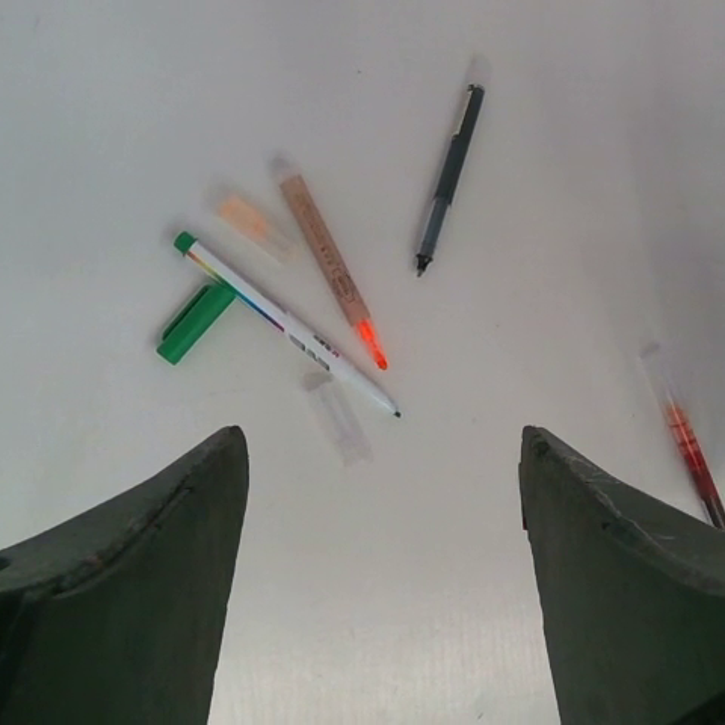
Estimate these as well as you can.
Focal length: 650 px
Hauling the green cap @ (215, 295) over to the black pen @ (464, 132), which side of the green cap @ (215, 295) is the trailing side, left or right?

left

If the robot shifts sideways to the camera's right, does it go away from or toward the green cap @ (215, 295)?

away from

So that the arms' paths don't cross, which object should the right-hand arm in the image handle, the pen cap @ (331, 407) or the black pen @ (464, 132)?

the black pen

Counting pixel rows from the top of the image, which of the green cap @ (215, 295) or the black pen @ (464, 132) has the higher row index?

the green cap

